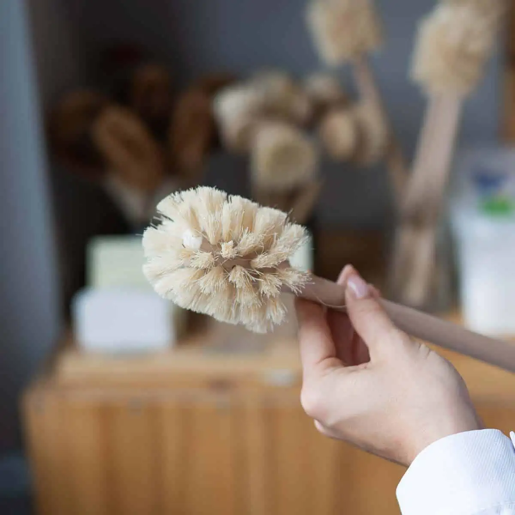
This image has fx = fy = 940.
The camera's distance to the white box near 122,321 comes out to 105 cm.
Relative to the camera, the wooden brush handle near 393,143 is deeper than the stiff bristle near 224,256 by 41 cm.
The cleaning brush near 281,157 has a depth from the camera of 100 cm.
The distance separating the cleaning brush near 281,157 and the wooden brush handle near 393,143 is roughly 16 cm.
